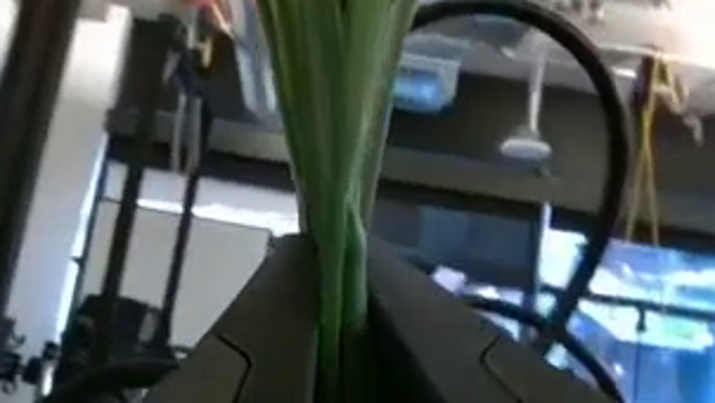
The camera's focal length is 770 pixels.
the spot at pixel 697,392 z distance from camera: 4534mm
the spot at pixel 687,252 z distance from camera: 4658mm
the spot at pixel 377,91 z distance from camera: 99mm
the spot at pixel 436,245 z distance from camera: 4722mm
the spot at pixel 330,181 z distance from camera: 97mm
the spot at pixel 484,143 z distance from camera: 4721mm
